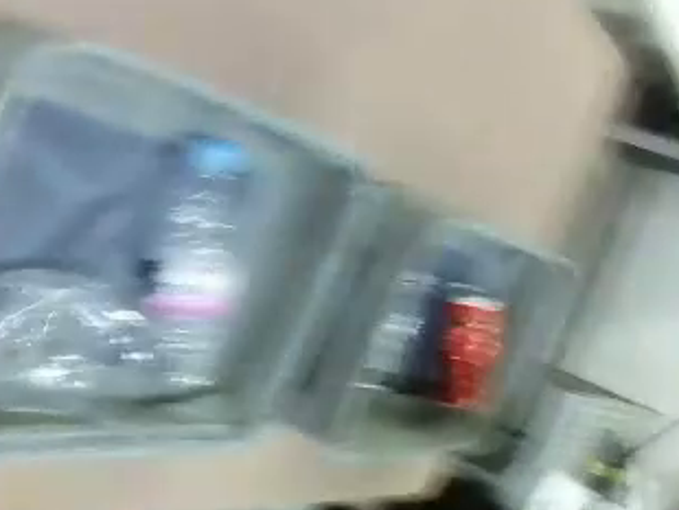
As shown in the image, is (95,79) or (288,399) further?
(288,399)

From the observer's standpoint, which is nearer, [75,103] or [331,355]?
[75,103]

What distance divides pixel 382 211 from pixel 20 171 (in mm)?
305

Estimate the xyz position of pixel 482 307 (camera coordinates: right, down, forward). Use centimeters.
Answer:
(14.6, 5.2, 79.4)

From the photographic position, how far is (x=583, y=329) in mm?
3548

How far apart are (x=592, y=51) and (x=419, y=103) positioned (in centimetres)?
32.6

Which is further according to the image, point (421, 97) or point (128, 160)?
point (421, 97)

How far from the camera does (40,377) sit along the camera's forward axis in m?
0.46

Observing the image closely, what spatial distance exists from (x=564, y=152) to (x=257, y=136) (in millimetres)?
504

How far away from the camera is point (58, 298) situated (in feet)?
1.50

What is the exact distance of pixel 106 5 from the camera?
439 mm

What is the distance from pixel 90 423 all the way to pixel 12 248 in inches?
4.64

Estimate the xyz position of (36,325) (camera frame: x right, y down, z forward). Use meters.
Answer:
(-0.183, 0.040, 0.455)

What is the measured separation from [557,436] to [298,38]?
144.8 cm

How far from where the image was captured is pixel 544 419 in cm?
177.9

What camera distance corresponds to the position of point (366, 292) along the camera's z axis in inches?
24.83

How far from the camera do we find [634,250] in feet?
11.49

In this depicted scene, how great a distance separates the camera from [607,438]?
6.821ft

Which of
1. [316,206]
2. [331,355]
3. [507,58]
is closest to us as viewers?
[316,206]

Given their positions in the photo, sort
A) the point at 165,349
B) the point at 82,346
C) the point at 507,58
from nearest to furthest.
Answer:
the point at 82,346, the point at 165,349, the point at 507,58

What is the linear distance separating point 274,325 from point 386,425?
24.6 centimetres

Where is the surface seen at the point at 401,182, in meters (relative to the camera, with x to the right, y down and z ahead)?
(0.056, -0.065, 0.707)

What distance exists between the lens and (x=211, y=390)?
581mm
